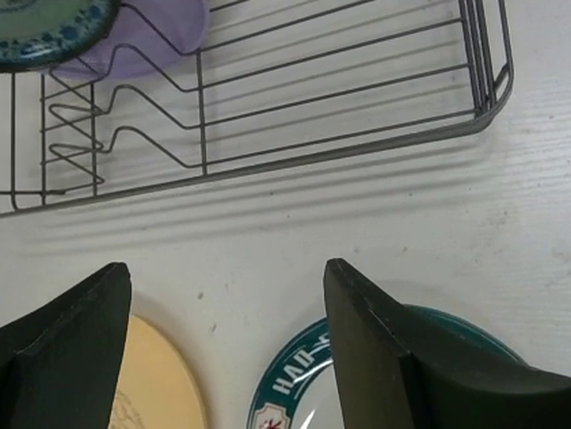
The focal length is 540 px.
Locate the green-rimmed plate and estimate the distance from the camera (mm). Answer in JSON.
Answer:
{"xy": [277, 422], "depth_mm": 360}

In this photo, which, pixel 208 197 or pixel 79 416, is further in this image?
pixel 208 197

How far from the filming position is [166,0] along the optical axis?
0.349 m

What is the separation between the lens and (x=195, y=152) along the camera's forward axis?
430mm

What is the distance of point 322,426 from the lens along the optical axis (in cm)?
35.7

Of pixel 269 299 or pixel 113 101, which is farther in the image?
pixel 113 101

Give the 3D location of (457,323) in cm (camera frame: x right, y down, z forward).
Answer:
(10.0, 6.4, 32.3)

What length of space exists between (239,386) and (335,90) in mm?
227

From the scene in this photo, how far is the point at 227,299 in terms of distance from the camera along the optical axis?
40.7 cm

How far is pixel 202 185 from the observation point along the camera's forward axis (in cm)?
42.5

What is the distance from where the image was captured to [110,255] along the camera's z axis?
454mm

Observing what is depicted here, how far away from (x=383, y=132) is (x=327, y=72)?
62 mm

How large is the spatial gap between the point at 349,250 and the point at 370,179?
0.051 m

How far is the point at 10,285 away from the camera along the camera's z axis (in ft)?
1.632

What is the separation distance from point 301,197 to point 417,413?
0.322 metres

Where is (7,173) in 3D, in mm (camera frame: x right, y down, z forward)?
(-277, -41, 513)

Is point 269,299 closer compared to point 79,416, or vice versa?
point 79,416

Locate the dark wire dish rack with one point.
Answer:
(216, 171)

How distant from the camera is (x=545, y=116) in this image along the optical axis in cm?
33.6
